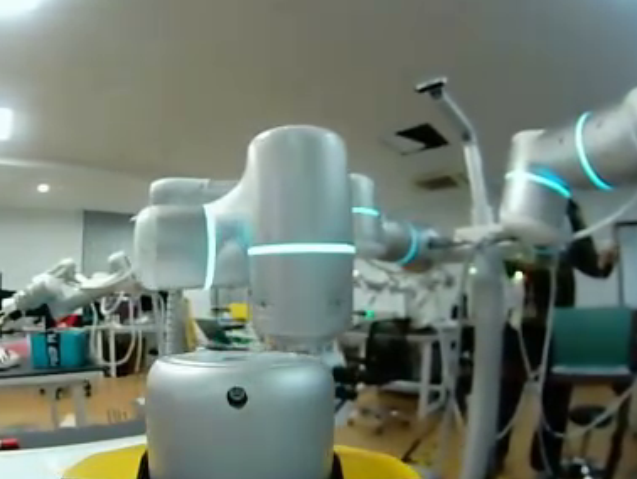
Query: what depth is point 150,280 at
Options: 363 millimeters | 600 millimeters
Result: 363 millimeters
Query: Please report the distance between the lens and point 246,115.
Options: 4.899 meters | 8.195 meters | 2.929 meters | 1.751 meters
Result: 2.929 meters
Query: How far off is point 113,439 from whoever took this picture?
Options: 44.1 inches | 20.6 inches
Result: 20.6 inches
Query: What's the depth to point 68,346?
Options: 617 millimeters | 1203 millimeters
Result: 1203 millimeters
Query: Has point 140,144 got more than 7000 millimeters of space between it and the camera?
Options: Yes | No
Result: No
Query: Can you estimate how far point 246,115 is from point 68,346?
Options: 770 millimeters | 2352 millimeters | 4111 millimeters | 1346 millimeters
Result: 2352 millimeters
